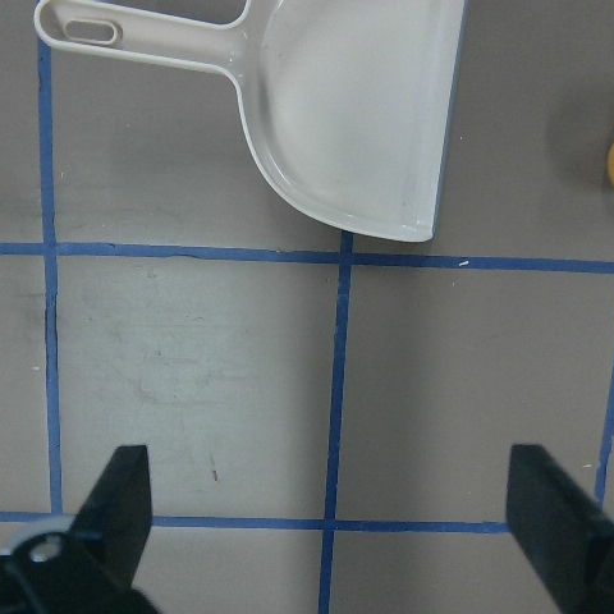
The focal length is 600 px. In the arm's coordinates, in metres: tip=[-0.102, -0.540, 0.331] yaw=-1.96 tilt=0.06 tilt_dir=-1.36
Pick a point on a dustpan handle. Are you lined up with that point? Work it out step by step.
Dustpan handle: pixel (85, 26)
Spot straight below the gripper: (289, 283)
Offset right in the image: about -0.131 m
Offset up in the image: about 0.180 m
Image right, in the arm's axes = (cos(yaw), sin(yaw)) = (cos(-1.96), sin(-1.96)) = (-0.379, -0.925)
Image up, in the arm's axes = (-sin(yaw), cos(yaw)) = (0.925, -0.379)
Move = offset right * image right + offset up * image up = -0.131 * (-0.379, -0.925) + 0.180 * (0.925, -0.379) = (0.216, 0.053) m
Goal = tip + move = (-0.102, -0.540) + (0.216, 0.053) = (0.114, -0.487) m
Distance to move = sqrt(0.216^2 + 0.053^2) = 0.222 m
Lined up (within 0.02 m)? 0.222 >= 0.02, so no
